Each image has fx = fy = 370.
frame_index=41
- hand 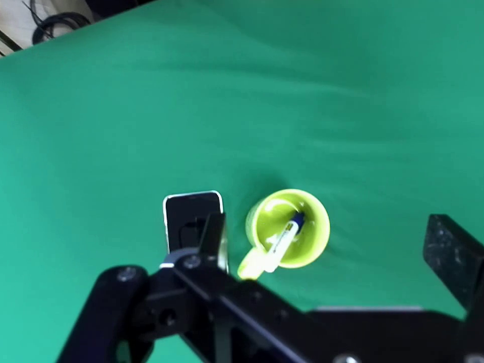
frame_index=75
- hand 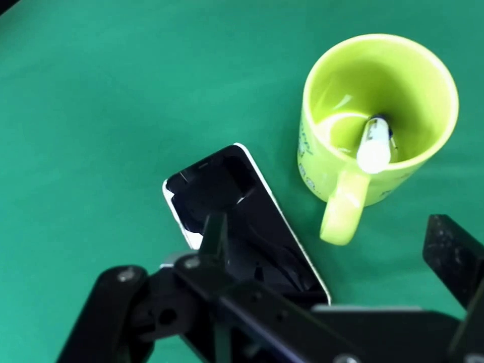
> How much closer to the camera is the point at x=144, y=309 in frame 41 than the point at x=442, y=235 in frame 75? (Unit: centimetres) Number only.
3.2
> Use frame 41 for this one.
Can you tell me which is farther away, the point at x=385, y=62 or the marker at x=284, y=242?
point at x=385, y=62
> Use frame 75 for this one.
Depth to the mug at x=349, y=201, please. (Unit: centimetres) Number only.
20.6
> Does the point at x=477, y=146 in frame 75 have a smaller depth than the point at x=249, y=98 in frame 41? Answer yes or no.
yes
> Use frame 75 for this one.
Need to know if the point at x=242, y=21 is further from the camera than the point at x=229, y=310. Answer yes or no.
yes
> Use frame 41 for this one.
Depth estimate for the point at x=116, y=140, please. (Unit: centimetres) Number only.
48.7
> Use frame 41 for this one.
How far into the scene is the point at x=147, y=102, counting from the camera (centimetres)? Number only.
49.6
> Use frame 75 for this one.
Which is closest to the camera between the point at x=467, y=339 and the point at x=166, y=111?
point at x=467, y=339
